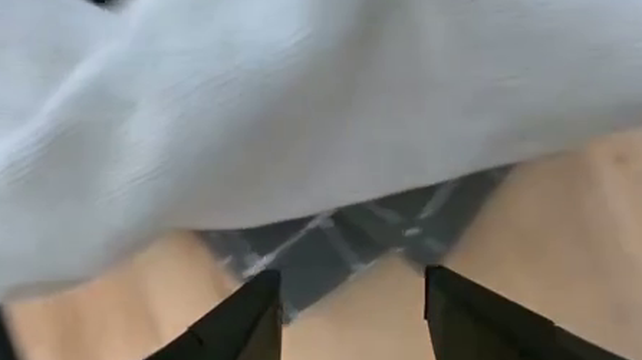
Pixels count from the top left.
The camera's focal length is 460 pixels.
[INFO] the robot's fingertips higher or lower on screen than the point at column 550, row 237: lower
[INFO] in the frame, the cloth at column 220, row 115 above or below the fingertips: above
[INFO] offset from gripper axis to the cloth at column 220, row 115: 3 cm to the left / 4 cm up
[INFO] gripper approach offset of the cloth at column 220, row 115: 2 cm
